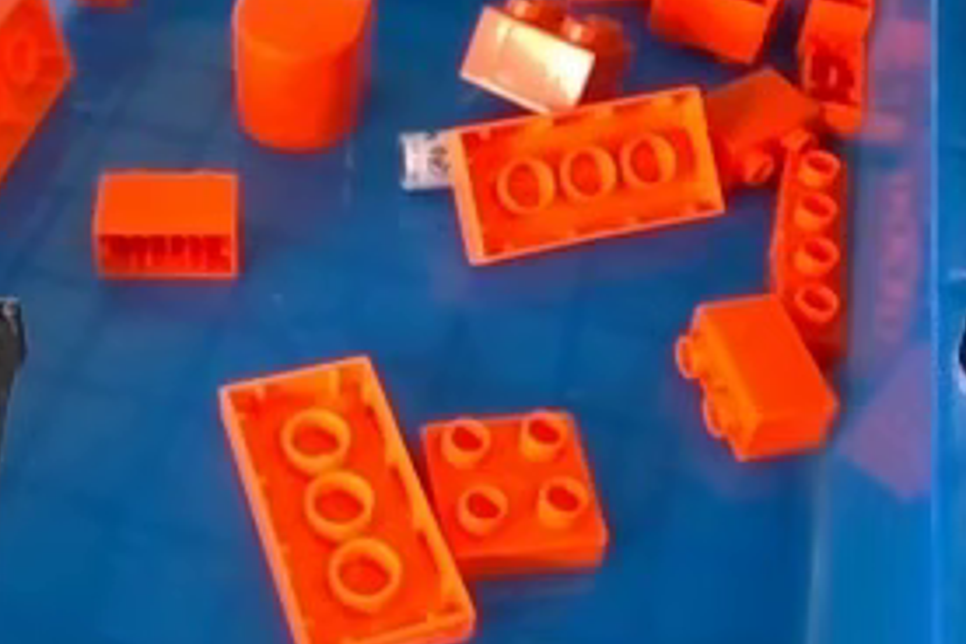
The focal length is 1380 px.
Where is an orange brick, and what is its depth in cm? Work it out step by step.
Position in the image: (365, 579)
Endpoints: (261, 541), (420, 488)
Span in pixels = sqrt((420 - 261)**2 + (541 - 488)**2) = 168 px
Real span ~ 3.0 cm
Depth = focal length * real span / span in pixels = 1380 * 3.0 / 168 = 24.6 cm
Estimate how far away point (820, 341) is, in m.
0.275
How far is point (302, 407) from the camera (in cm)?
26.2
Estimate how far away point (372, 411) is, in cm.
26.1
